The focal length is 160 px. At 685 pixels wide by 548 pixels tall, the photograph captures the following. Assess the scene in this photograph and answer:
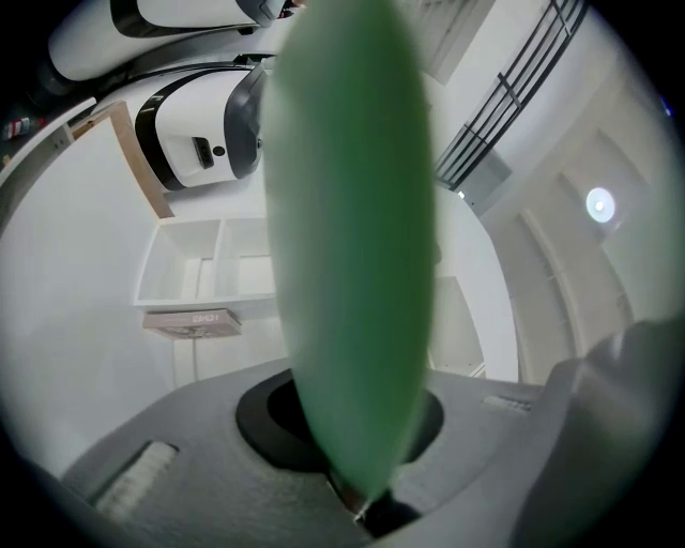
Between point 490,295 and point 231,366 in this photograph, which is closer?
point 231,366

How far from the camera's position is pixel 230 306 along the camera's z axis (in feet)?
1.23

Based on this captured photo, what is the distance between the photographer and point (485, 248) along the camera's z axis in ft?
5.14

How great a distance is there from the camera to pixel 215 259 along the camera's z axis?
0.38 metres

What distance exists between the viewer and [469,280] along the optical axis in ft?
3.49

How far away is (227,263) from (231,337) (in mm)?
269

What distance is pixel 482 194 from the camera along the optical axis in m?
2.53

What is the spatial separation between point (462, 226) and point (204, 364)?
2344 mm

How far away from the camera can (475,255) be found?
4.388 feet

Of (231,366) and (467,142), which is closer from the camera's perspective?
(231,366)

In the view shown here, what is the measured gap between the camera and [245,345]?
0.50 meters

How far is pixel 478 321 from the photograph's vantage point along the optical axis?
0.89 meters

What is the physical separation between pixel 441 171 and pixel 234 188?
9.109 feet

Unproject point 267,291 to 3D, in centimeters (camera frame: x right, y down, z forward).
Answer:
(-28.6, 7.3, 58.7)

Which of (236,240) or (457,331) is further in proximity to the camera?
(457,331)

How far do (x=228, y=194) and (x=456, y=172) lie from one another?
10.493 feet

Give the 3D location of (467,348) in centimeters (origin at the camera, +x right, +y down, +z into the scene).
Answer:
(56.2, 33.8, 57.5)
